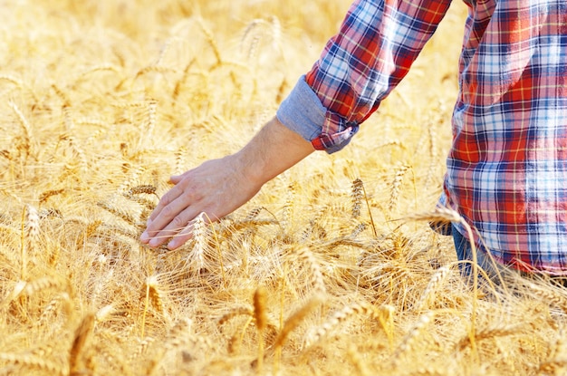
Prompt: The length of the shirt cuff is what (m)? Digits only.
Response: 0.11

Prompt: Tell me if the wheat spike at [341, 320] is wider than 0.03 m.
Response: no

Prompt: What's the biggest dimension of the wheat spike at [341, 320] (m)? Digits only.
Response: 0.10

Prompt: Check which of the wheat spike at [341, 320] and the shirt cuff is farther from the camera.
Response: shirt cuff

